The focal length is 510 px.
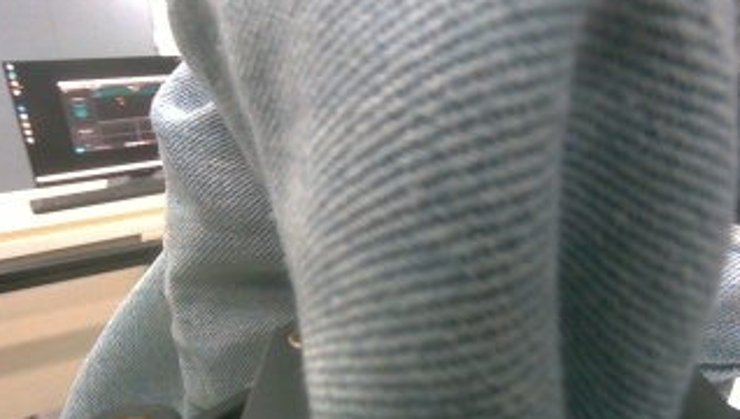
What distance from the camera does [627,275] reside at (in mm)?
54

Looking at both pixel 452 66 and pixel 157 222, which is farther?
pixel 157 222

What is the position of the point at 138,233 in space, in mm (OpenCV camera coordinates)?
(-503, 54, 1120)

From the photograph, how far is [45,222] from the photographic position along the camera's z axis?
1267 millimetres

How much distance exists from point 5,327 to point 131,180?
53.7 centimetres

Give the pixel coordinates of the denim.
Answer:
(482,203)

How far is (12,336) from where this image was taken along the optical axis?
4.105ft

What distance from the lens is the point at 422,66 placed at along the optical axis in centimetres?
5.0

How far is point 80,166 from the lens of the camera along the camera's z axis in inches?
60.83

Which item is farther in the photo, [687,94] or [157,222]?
[157,222]

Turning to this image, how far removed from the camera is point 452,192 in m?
0.050

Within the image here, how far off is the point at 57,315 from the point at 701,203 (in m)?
1.513

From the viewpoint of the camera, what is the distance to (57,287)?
50.59 inches

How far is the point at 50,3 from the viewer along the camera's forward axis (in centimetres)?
363.4

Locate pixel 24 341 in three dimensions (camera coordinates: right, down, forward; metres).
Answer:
(-0.849, 0.324, 1.265)

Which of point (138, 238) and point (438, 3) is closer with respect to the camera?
point (438, 3)

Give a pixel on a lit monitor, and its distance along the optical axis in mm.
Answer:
(84, 115), 1513 mm

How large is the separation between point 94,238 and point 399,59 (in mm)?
1208

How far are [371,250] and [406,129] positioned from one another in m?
0.013
